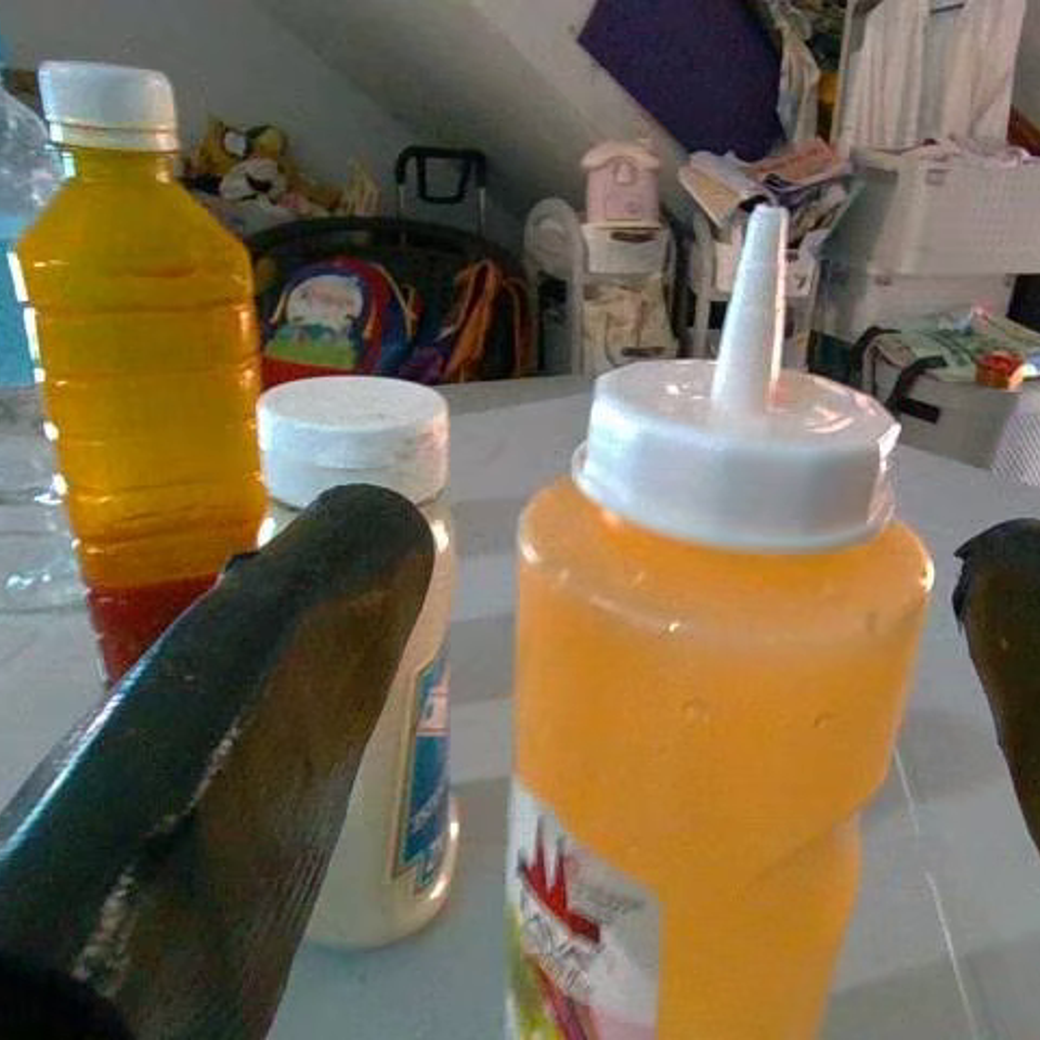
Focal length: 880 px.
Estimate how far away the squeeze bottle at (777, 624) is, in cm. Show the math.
Physical size ≈ 5.4 cm
Opposite edges: (518, 615), (918, 630)
Apparent size = √((918 - 518)² + (630 - 615)²) = 400 px
Depth = focal length × physical size / apparent size = 880 × 5.4 / 400 = 11.9 cm
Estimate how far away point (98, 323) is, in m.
0.238
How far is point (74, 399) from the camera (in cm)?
24.6
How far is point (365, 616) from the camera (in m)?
0.085
